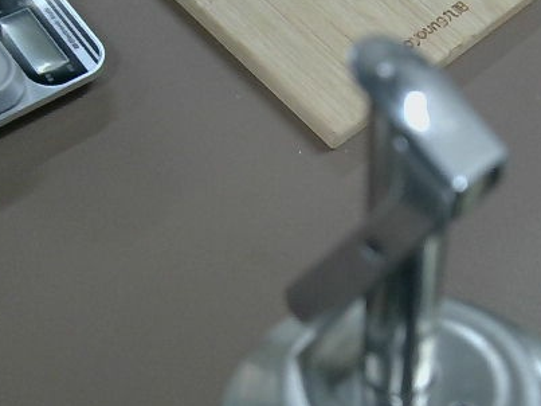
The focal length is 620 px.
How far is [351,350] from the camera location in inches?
5.30

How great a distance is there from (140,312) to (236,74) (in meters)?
0.18

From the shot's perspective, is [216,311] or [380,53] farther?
[216,311]

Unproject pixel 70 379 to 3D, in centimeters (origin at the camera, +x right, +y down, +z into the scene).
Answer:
(-10.7, 9.5, 33.7)

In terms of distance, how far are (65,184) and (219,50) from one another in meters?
0.14

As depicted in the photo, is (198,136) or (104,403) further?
(198,136)

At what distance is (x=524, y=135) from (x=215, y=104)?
214 mm

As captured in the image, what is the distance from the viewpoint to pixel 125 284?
36.5 cm

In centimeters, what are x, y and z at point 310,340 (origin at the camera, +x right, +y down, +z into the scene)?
(0.9, 3.1, 13.6)

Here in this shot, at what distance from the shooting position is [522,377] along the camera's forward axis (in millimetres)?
128

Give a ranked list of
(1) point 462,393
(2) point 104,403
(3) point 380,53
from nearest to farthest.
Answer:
(3) point 380,53 → (1) point 462,393 → (2) point 104,403

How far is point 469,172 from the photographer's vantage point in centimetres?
9.3

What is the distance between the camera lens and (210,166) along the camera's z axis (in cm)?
40.5

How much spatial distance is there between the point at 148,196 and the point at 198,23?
0.14 m

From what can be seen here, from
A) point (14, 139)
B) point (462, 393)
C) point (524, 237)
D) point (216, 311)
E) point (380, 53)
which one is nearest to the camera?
point (380, 53)

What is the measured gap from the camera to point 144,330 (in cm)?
35.1

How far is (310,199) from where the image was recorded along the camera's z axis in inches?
15.53

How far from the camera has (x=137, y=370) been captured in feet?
1.11

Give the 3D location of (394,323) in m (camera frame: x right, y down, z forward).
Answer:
(0.024, 0.023, 0.116)

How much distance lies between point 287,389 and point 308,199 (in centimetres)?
26.7

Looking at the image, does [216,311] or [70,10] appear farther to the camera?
[70,10]

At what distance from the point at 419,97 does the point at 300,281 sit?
42 mm

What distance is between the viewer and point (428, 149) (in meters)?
0.10
